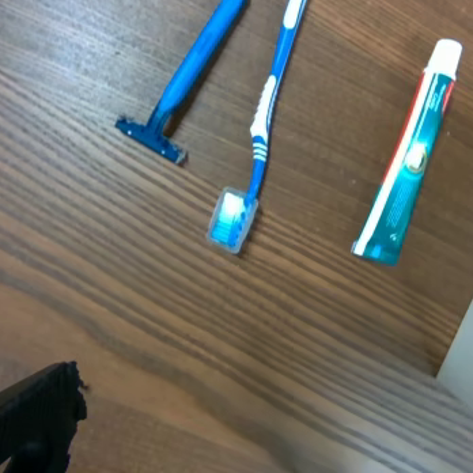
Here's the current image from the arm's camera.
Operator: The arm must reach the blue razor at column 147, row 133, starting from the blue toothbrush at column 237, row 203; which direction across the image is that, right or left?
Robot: Left
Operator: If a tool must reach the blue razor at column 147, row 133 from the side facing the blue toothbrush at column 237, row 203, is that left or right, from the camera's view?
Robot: Right
